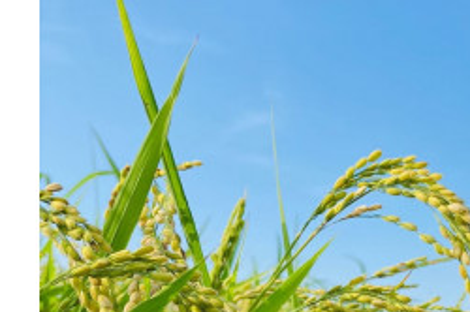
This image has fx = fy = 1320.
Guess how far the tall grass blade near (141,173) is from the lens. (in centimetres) 68.6 cm.
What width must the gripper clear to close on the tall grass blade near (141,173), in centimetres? 1.2 cm.
